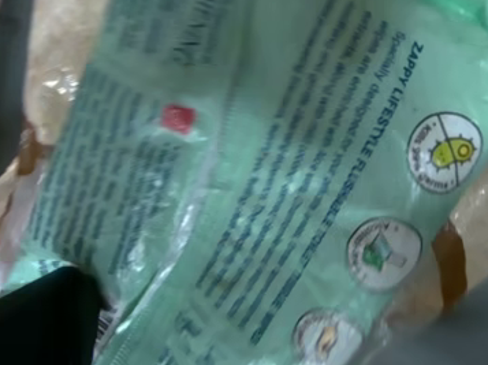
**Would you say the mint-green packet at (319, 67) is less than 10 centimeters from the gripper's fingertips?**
Yep

